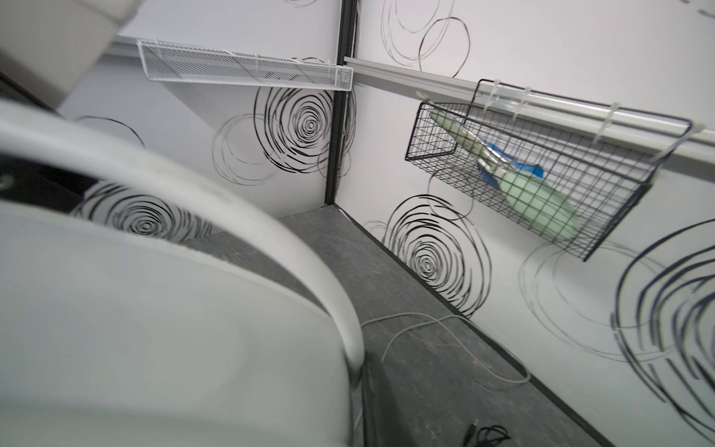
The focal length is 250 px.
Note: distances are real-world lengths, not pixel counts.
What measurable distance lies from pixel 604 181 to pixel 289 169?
2.355 ft

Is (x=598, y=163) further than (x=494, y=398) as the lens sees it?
No

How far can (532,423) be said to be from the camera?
0.409m

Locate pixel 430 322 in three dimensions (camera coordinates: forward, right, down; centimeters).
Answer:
(54.1, 17.6, 20.2)

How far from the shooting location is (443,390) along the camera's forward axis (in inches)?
16.92

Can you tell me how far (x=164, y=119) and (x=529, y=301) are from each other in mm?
848

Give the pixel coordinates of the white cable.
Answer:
(460,342)

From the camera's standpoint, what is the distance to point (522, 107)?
0.399m

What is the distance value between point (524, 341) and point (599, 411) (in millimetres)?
131

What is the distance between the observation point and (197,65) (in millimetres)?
496

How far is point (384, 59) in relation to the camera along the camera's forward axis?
64.5cm

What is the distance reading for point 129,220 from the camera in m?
0.603

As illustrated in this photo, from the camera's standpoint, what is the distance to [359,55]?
0.710 metres

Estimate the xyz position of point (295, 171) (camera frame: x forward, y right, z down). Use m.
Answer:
(0.812, -0.177, -0.156)

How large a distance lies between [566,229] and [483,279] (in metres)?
0.305

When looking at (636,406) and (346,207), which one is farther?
(346,207)

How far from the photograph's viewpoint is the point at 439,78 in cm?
50.2

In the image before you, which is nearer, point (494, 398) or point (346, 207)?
point (494, 398)
